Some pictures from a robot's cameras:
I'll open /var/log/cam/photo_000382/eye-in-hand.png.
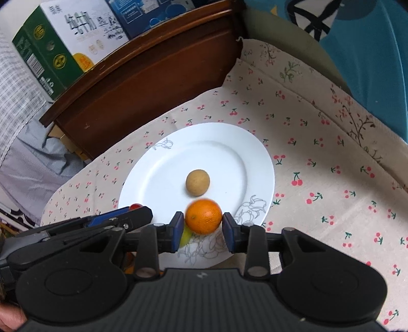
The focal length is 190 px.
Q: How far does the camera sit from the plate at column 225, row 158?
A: 9.4 inches
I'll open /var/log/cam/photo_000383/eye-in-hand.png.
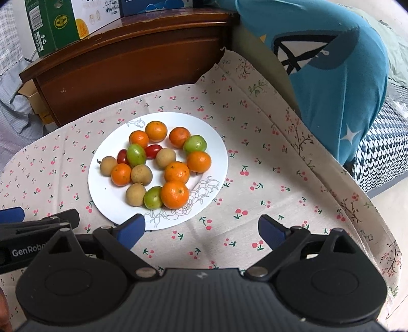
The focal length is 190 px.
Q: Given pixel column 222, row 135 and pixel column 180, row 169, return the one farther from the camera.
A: pixel column 222, row 135
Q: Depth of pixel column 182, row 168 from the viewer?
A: 9.1 inches
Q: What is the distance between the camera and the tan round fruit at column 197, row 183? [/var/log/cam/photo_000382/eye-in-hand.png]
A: 8.2 inches
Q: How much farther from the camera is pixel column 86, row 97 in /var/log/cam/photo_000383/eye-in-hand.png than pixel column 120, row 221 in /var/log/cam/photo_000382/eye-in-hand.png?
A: 8.4 inches
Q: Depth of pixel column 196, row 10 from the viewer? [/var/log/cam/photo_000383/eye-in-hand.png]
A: 12.1 inches
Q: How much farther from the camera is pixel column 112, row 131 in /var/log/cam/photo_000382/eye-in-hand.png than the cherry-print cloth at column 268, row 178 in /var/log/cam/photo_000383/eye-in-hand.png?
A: 5.6 inches
